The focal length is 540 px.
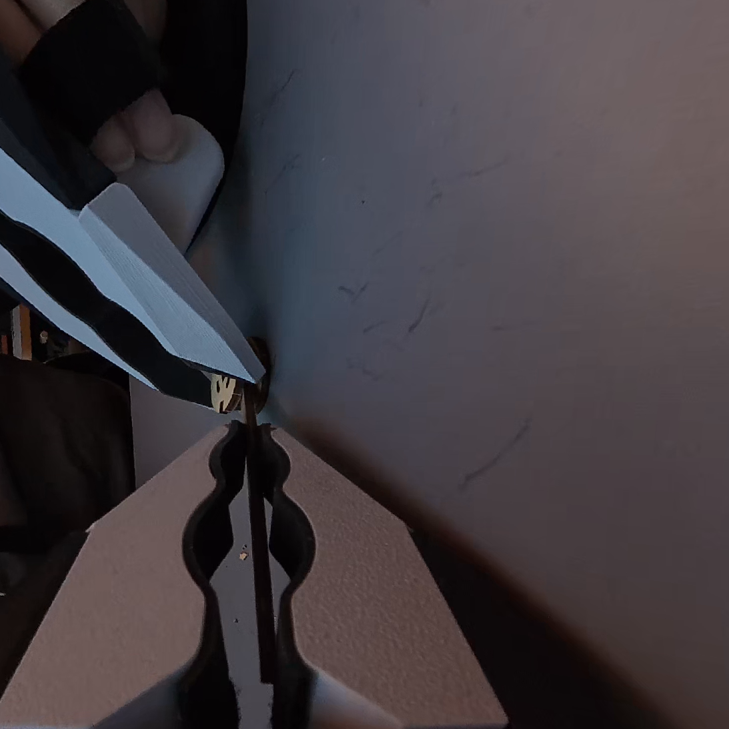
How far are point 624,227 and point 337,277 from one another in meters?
0.069

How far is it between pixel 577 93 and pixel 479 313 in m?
0.032

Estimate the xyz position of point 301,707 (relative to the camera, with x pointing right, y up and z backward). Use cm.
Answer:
(-0.8, -4.5, -6.4)

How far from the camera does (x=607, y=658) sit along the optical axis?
7.8cm

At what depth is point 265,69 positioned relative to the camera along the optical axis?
0.588 ft

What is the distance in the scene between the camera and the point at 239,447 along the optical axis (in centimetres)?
12.3

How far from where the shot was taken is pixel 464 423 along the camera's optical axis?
104 mm

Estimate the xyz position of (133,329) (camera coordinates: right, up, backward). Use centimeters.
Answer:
(-7.7, 1.1, -17.1)

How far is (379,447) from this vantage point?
123mm

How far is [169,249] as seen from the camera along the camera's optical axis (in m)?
0.141

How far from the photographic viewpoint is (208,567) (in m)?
0.097

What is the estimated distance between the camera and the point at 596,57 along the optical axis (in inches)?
3.64

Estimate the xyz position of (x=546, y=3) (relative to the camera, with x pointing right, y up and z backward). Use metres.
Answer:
(0.025, 0.051, -0.100)

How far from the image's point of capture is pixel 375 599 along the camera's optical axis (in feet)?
0.256

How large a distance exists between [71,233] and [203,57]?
0.087m
